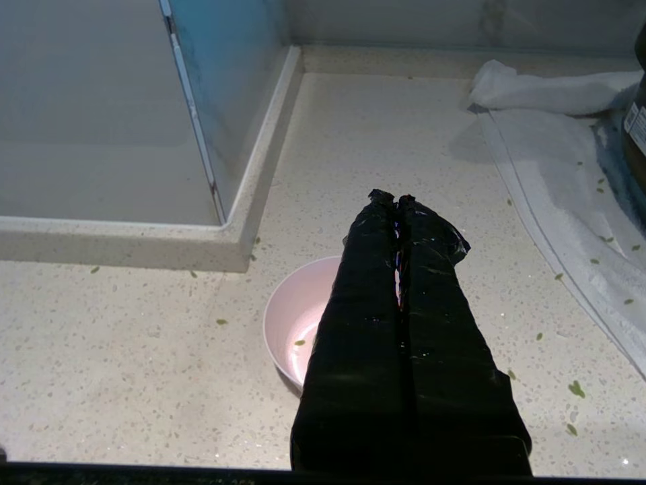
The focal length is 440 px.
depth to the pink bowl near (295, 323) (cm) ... 35.4
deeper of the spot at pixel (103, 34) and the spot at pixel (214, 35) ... spot at pixel (214, 35)
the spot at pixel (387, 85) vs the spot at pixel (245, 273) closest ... spot at pixel (245, 273)
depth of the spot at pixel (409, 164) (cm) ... 51.9
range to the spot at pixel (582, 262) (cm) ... 39.8
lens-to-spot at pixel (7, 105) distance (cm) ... 32.1
